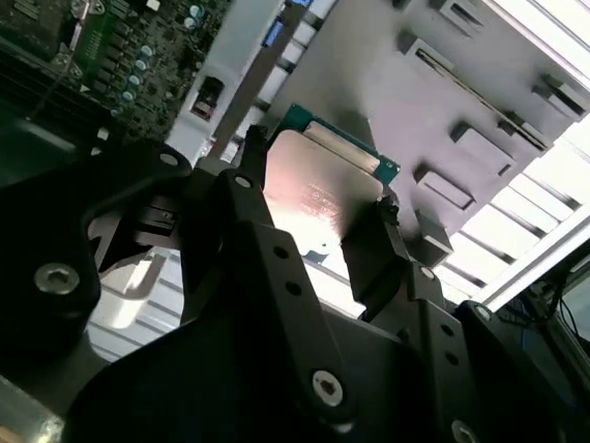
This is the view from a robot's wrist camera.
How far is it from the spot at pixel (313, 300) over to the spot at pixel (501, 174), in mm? Around 337 mm, point to point.
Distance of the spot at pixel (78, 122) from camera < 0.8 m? yes
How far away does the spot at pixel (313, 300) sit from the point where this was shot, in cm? 7.9 cm, roughly.
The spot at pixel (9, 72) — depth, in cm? The camera is 32.4 cm from the spot at pixel (9, 72).
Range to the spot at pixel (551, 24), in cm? The spot at pixel (551, 24) sits about 31.2 cm away.
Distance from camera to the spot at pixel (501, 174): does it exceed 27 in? no
